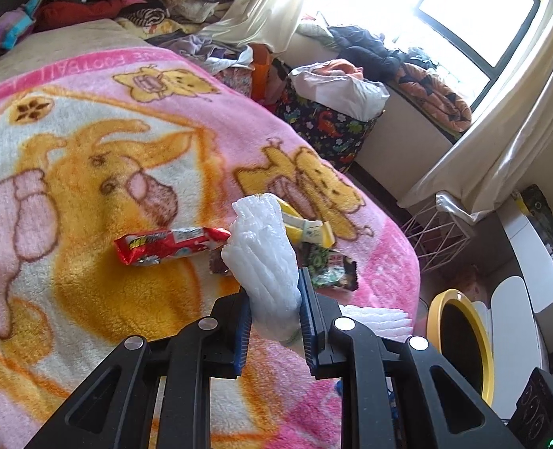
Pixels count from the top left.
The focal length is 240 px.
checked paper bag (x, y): no checked paper bag in this image
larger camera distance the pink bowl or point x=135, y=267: pink bowl not found
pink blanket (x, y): x=75, y=166
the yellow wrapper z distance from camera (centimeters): 27.3
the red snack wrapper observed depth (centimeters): 17.8
